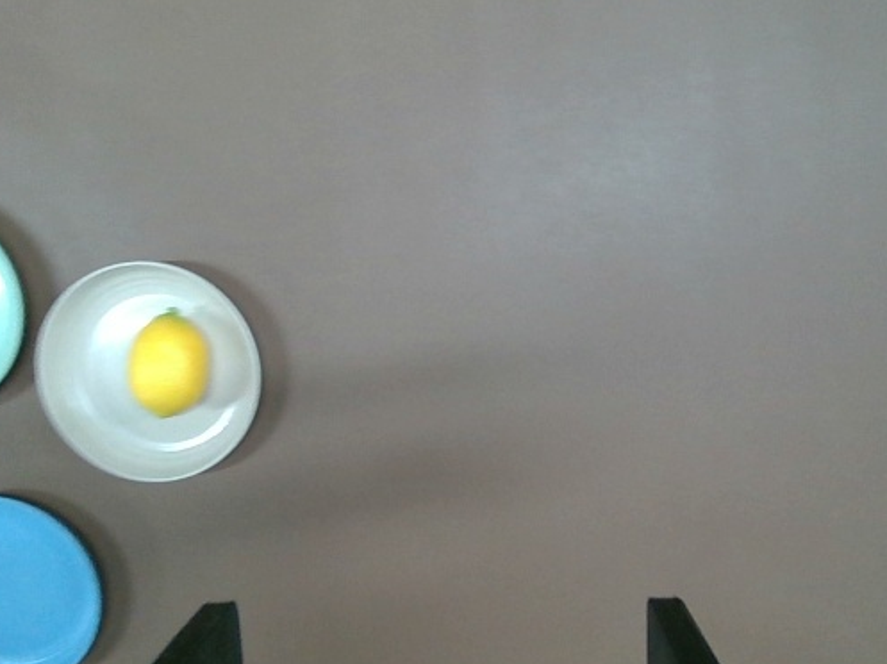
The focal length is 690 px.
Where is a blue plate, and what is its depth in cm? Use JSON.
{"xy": [9, 595], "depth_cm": 66.2}
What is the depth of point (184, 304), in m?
0.62
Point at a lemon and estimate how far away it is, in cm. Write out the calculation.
Position in the image: (168, 368)
Edges: (136, 399), (201, 335)
Size in the image = √((201 - 136)² + (399 - 335)²) = 91 px
True size ≈ 7.4 cm
Distance from the camera = focal length × true size / size in the image = 690 × 7.4 / 91 = 56.1 cm
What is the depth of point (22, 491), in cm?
65.4
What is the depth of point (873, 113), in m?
0.58
